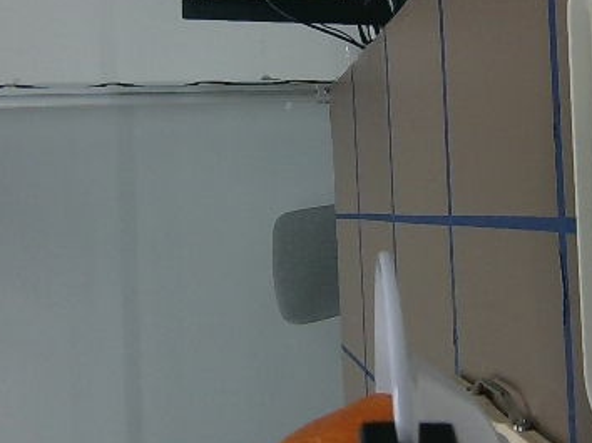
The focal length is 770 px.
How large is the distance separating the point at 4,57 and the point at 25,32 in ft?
0.32

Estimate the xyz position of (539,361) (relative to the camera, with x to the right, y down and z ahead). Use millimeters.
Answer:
(168, 97, 526)

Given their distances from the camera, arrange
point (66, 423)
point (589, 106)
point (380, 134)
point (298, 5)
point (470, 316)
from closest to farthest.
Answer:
1. point (589, 106)
2. point (470, 316)
3. point (380, 134)
4. point (298, 5)
5. point (66, 423)

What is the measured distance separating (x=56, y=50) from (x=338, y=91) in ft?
4.40

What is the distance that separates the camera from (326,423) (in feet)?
0.64

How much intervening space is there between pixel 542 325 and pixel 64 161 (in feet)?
6.74

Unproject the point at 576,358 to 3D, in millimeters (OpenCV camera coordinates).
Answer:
(173, 85, 468)

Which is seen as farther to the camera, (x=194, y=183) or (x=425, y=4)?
(x=194, y=183)

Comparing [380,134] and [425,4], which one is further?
[380,134]

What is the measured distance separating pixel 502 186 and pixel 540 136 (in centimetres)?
7.9

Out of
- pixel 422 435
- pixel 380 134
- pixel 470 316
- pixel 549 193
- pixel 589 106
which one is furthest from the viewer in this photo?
pixel 380 134

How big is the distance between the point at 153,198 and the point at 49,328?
0.48 metres

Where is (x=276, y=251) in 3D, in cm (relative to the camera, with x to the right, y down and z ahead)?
(-5.3, 8.5, 220.6)

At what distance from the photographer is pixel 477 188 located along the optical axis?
2.091 feet

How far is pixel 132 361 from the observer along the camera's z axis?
2.37 m

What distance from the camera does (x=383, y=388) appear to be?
19.8 centimetres

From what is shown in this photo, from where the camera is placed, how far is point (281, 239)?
2213mm

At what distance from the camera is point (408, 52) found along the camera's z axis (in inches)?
33.24

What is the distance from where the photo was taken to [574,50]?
1.403ft

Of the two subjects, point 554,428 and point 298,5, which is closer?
point 554,428

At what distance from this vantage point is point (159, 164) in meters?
2.39

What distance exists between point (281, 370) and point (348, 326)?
1.15 meters

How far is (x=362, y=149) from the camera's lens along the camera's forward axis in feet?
3.71
